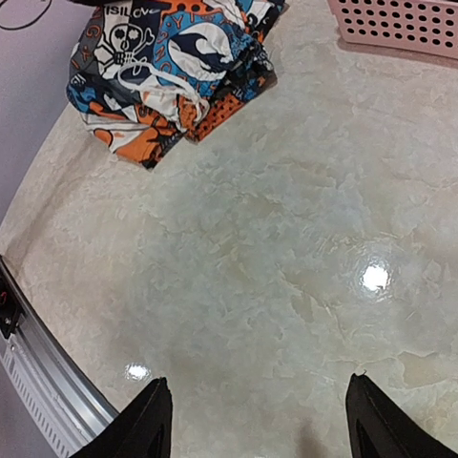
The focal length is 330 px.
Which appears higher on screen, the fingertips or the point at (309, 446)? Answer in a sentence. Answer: In the photo, the fingertips appear higher than the point at (309, 446).
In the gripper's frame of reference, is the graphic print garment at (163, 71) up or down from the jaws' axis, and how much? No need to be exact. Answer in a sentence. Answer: It's 11 cm up.
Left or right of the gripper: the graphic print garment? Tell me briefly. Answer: Left, no doubt.
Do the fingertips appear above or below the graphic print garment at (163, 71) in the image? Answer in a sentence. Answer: In the image, the fingertips are below the graphic print garment at (163, 71).
